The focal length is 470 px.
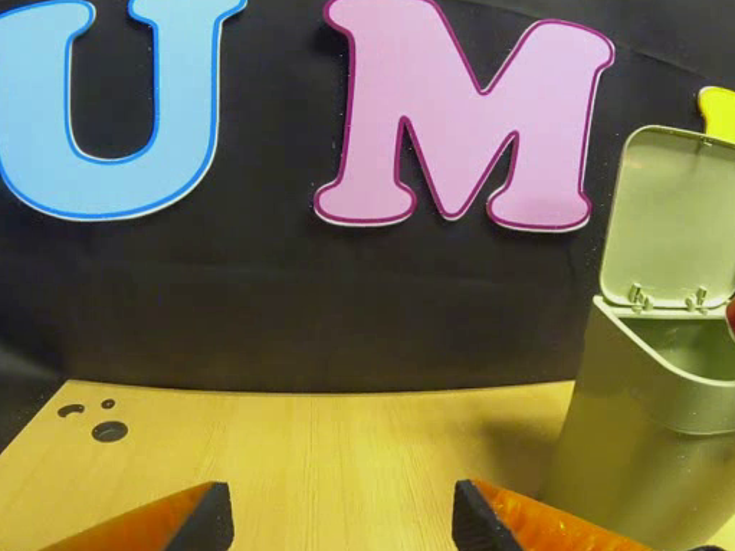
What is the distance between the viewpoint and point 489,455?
56.0 cm

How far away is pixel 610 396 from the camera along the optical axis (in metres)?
0.35

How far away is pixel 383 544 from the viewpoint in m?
0.40

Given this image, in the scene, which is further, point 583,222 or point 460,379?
point 460,379

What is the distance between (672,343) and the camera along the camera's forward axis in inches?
16.98

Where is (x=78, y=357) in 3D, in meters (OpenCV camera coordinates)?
(-0.417, 0.132, 0.563)

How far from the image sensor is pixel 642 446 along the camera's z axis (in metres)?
0.29

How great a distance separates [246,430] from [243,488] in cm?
11.8

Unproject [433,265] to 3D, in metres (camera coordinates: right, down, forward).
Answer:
(0.082, -0.014, 0.563)

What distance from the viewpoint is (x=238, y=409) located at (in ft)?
2.04

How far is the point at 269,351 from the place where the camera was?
0.60m

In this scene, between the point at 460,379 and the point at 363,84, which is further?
the point at 460,379

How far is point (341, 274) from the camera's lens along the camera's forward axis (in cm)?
54.9

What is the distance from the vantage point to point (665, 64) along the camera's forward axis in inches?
18.05

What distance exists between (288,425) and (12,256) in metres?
0.45

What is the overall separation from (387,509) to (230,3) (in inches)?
25.05

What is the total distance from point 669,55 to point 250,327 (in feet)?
2.31

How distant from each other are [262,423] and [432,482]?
0.25m

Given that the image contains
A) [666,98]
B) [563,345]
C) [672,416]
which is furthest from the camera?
[563,345]

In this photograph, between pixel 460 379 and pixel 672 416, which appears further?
pixel 460 379

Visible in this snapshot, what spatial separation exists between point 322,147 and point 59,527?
548 mm

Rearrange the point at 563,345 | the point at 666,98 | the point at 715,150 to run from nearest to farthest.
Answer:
the point at 715,150
the point at 666,98
the point at 563,345

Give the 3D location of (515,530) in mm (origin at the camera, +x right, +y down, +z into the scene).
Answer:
(42, 78, 103)
